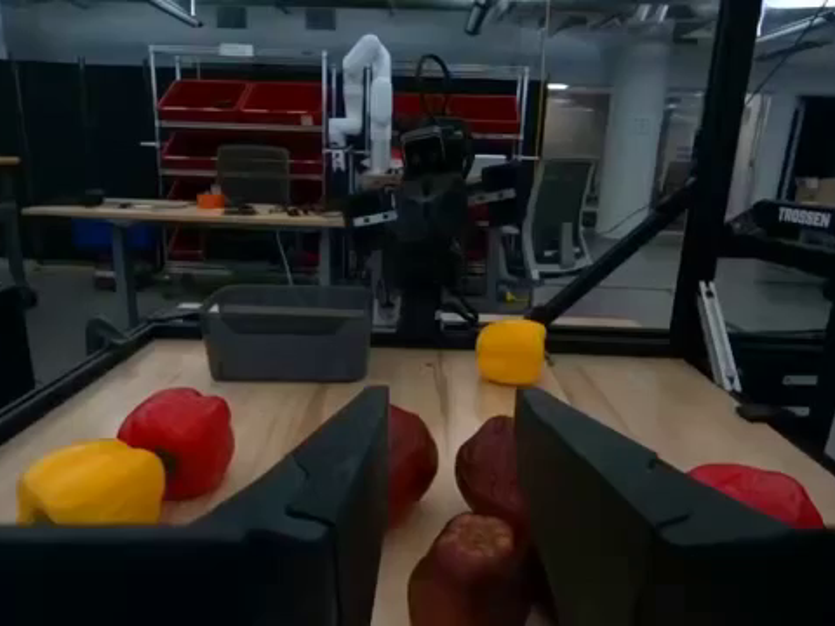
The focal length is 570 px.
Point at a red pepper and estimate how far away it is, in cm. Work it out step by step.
Location: (180, 425)
Edge pixels: (153, 394), (220, 481)
Span in the image = sqrt((220 - 153)^2 + (481 - 394)^2) = 110 px
Actual span ≈ 8.4 cm
Depth = focal length * actual span / span in the image = 570 * 8.4 / 110 = 43.5 cm
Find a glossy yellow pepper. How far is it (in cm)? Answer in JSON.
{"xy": [94, 486], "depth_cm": 32.9}
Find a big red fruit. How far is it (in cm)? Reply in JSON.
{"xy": [414, 461], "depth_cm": 38.1}
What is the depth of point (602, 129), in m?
4.590
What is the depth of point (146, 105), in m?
3.769
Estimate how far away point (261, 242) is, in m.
3.531
